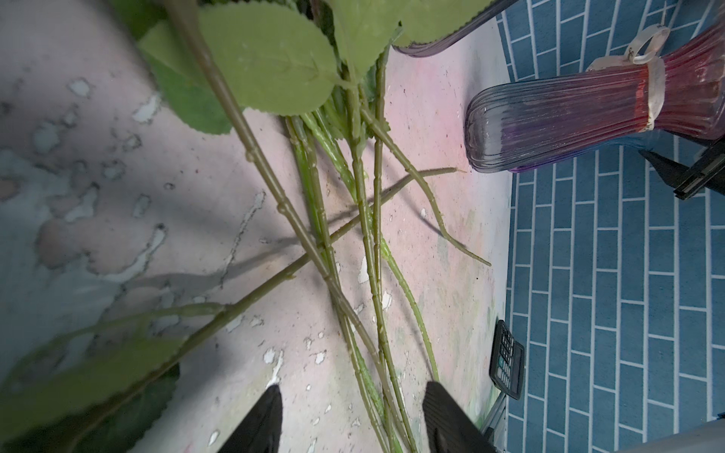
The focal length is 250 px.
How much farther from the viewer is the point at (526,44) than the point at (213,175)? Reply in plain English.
Estimated 44.4 cm.

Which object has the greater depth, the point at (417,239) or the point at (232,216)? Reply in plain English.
I think the point at (417,239).

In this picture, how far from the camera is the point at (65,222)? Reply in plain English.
I'd say 7.0 cm.

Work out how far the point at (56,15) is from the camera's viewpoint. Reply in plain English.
Close to 6.8 cm.

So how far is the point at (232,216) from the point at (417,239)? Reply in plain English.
Around 17.5 cm.

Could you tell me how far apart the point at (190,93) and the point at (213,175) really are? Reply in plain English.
Approximately 2.7 cm.

